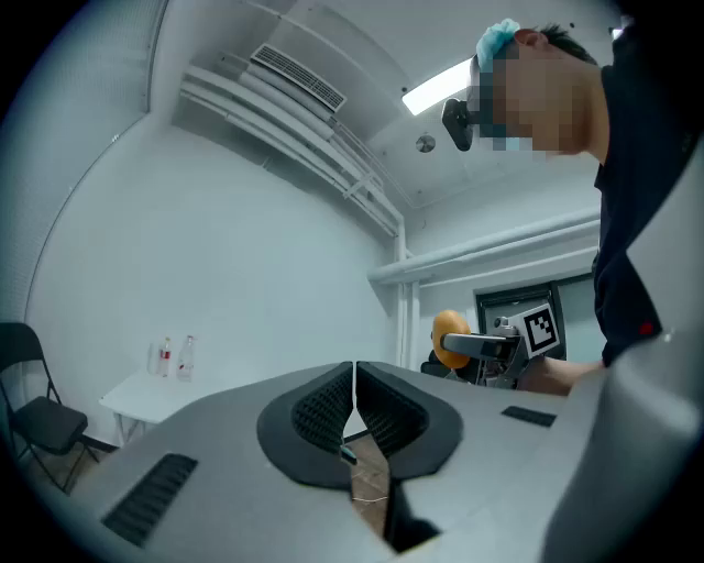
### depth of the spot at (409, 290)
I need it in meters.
2.12 m

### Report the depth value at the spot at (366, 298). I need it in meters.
2.13 m

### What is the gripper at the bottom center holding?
It doesn't appear to be holding anything.

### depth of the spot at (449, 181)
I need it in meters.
2.01 m

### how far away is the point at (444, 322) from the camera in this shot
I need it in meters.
0.24 m

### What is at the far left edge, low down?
A black folding chair

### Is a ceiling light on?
Yes, a ceiling light is on.

